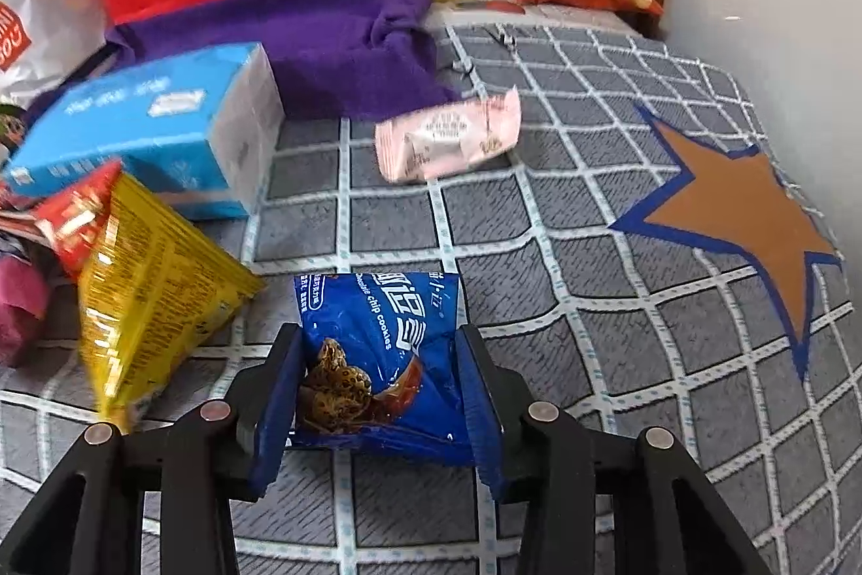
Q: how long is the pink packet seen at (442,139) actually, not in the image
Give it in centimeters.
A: 7.1 centimeters
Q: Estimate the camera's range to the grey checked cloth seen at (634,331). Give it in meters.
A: 0.126 meters
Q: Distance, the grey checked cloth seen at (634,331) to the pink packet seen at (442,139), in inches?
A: 4.6 inches
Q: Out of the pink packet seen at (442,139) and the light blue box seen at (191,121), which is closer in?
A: the light blue box
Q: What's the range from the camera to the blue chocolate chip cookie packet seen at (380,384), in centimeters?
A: 10.4 centimeters
